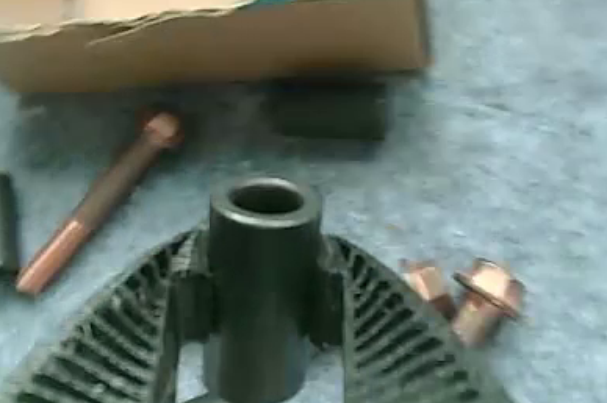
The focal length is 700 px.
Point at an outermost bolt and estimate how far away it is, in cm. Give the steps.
Location: (492, 300)
Edges: (460, 272), (499, 323)
Apparent size = √((499 - 460)² + (323 - 272)²) = 64 px
Real size ≈ 1.6 cm
Depth = focal length × real size / apparent size = 700 × 1.6 / 64 = 17.5 cm
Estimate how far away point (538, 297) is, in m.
0.195
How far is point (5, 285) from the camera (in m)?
0.231
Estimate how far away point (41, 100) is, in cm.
25.5
